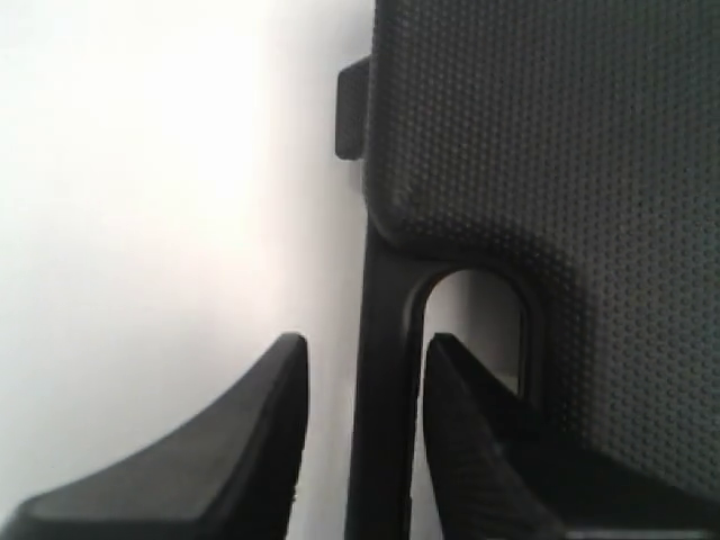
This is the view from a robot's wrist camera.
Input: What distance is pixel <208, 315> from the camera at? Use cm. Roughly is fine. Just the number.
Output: 18
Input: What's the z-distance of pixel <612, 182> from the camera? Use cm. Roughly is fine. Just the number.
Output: 10
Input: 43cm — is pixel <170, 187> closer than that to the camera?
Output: yes
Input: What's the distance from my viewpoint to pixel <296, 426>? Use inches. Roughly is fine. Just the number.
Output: 4
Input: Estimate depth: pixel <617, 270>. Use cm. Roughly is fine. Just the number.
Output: 10
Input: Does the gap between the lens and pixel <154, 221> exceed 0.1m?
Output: yes
